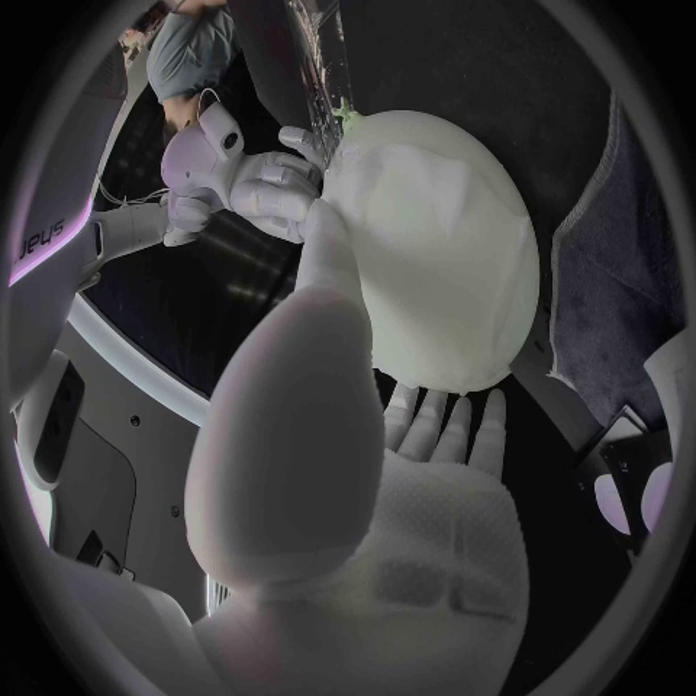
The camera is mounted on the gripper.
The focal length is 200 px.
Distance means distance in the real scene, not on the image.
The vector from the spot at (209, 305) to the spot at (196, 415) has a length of 665 mm.
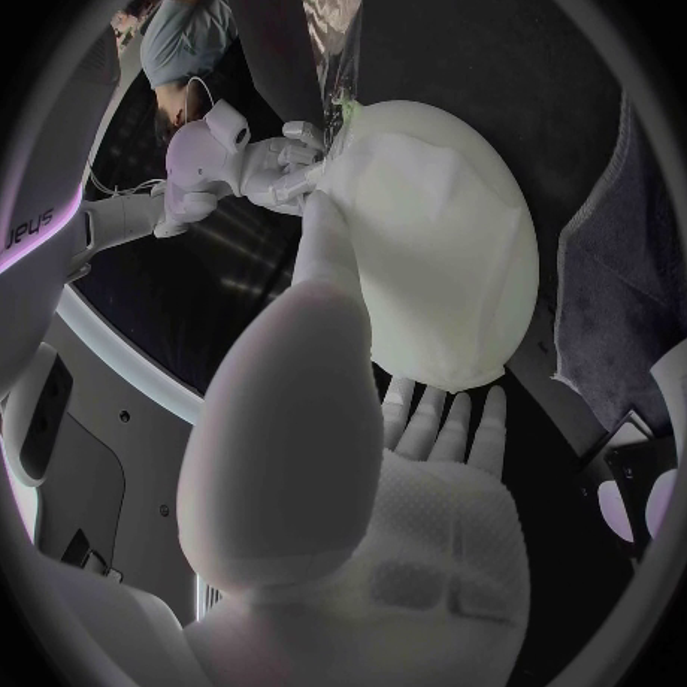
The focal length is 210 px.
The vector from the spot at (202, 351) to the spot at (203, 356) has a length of 31 mm.
